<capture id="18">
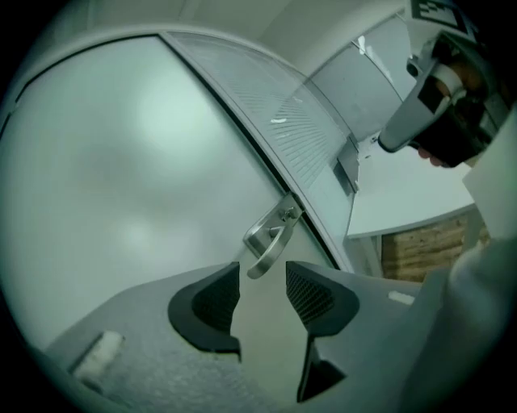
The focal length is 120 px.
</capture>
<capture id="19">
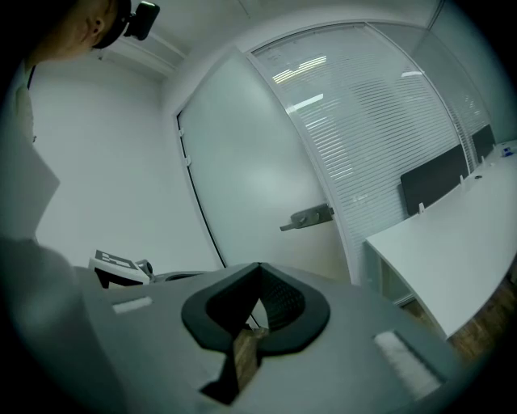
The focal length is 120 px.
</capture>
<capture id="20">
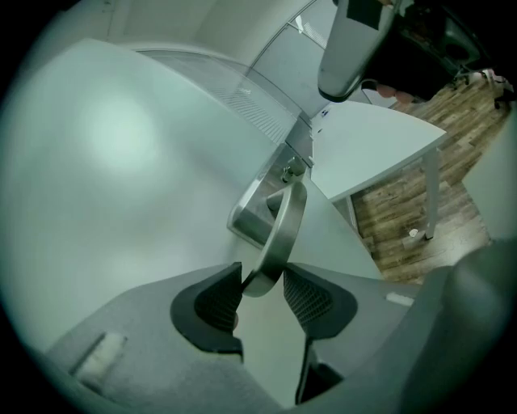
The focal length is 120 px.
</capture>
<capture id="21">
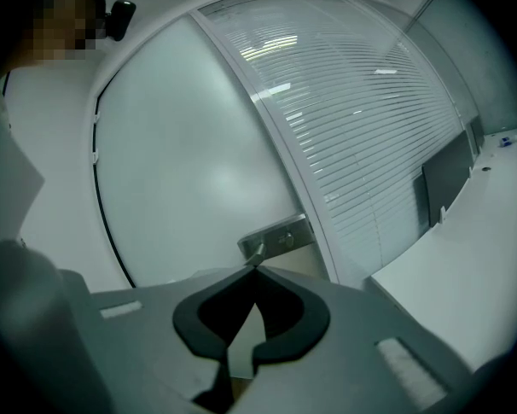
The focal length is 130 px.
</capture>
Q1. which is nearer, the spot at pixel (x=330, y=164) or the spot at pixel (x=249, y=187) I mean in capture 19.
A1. the spot at pixel (x=330, y=164)

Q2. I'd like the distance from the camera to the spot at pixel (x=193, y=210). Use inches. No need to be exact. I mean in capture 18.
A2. roughly 8 in

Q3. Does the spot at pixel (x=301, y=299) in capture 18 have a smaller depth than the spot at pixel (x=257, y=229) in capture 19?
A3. yes

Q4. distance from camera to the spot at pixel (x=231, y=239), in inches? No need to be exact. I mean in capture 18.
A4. roughly 9 in

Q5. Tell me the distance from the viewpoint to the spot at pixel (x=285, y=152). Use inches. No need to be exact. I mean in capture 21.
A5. roughly 12 in

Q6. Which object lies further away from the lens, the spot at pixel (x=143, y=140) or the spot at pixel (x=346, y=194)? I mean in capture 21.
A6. the spot at pixel (x=143, y=140)

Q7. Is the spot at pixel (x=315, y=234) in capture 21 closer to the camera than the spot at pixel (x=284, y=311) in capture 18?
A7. no

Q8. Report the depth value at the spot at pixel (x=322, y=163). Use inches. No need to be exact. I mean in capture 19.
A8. roughly 22 in

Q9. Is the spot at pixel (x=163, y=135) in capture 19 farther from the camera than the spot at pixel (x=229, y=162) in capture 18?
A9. yes

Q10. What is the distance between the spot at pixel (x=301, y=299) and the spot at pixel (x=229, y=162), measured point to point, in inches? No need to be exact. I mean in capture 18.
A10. roughly 11 in

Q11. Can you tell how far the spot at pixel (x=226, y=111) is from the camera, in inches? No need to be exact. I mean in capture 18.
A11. roughly 12 in

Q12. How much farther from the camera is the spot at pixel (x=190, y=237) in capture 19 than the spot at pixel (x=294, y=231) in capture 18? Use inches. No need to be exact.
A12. 23 in

